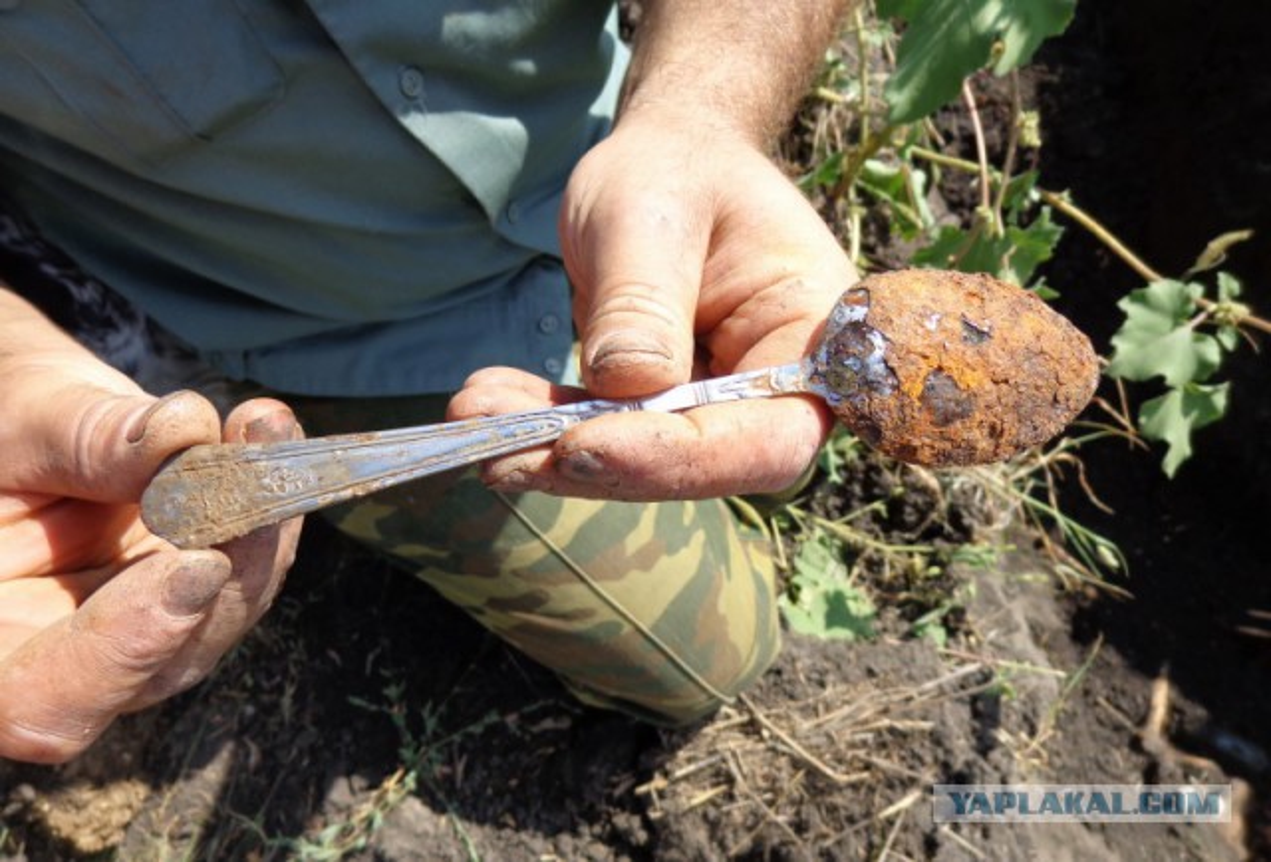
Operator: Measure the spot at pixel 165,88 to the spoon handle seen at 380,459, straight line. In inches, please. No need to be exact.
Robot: 5 inches
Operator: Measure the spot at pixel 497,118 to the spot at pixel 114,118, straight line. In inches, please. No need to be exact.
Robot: 4 inches
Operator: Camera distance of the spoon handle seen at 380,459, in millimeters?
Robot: 245 millimeters
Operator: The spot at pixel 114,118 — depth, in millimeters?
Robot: 300 millimeters
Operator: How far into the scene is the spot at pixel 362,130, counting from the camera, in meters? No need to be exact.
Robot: 0.32 meters
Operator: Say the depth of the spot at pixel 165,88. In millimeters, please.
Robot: 297 millimeters
